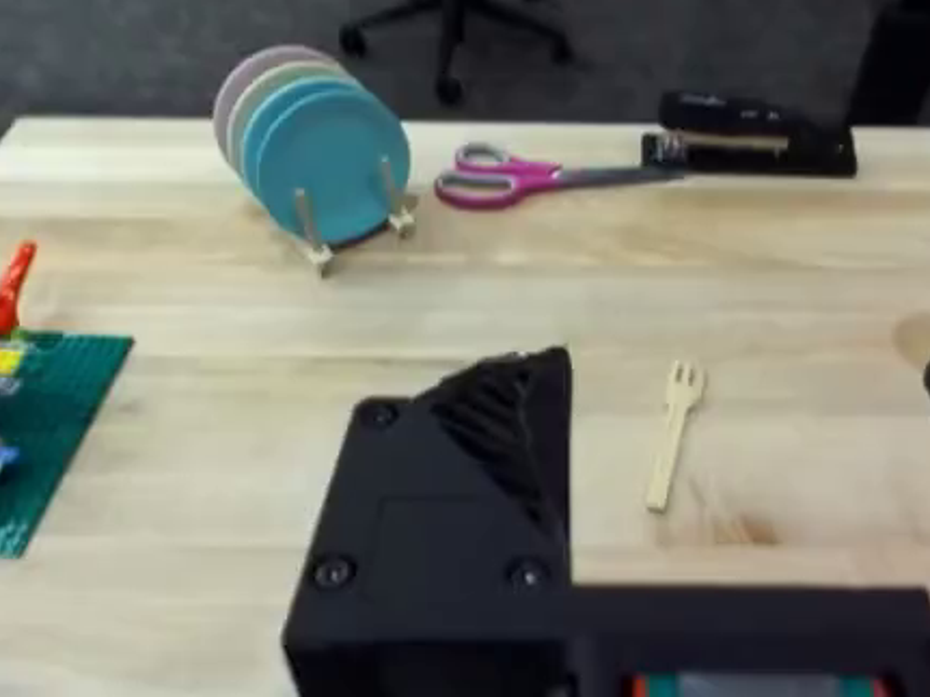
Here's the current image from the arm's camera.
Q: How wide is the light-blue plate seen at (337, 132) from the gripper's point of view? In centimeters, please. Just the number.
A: 11.2
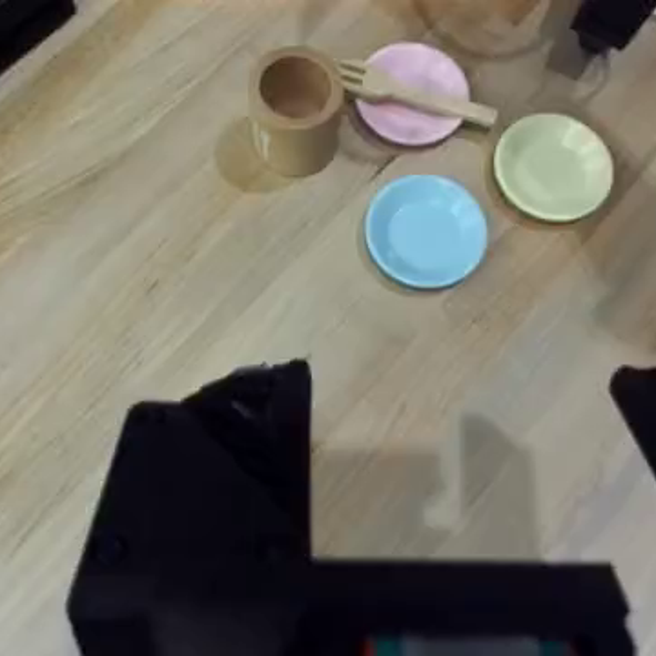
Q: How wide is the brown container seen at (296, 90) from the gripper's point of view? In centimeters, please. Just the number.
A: 5.2
